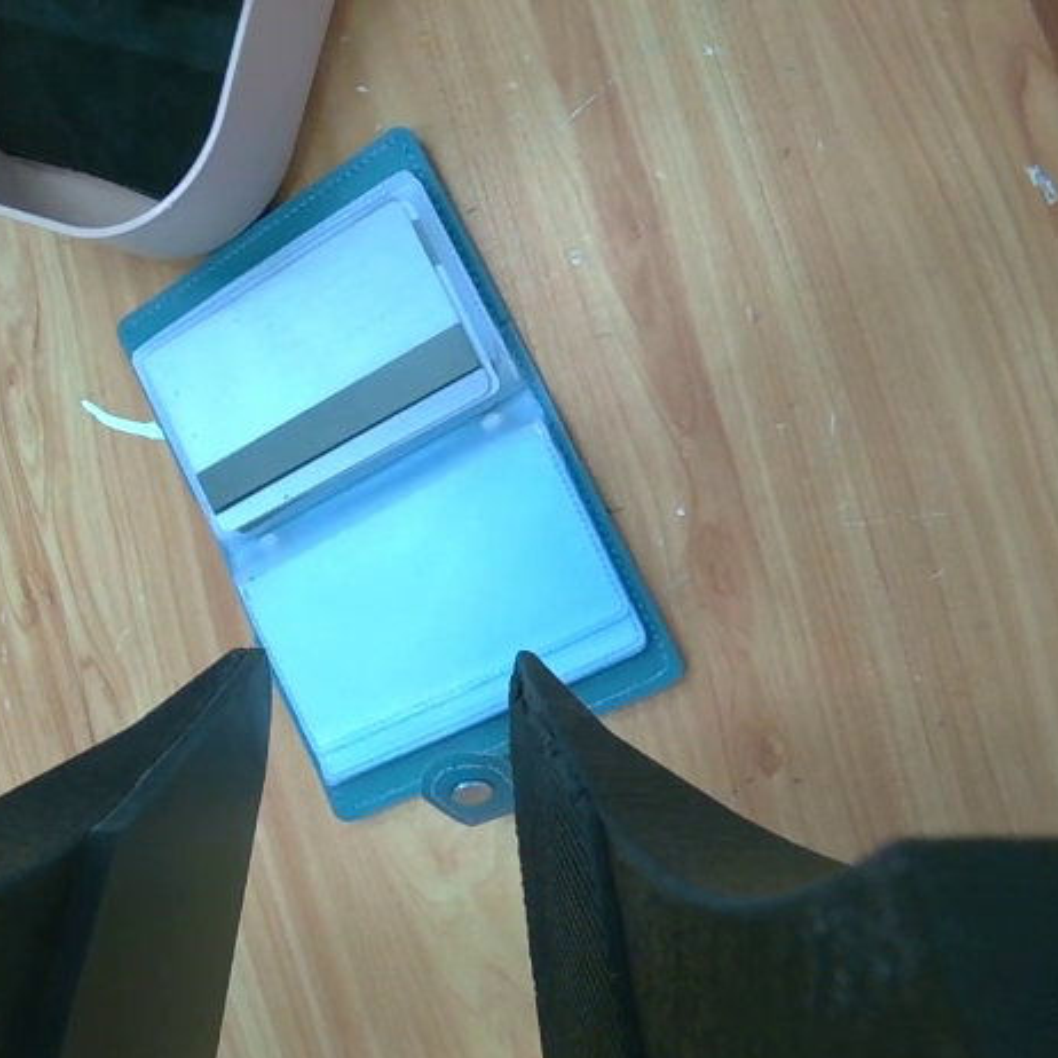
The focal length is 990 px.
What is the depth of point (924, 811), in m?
0.231
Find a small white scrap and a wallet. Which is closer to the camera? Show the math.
Small white scrap: at (140, 429), depth ≈ 29.3 cm
Wallet: at (424, 550), depth ≈ 25.6 cm
Compare the depths: 25.6 < 29.3
Answer: wallet
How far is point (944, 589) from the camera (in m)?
0.226
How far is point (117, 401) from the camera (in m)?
0.296
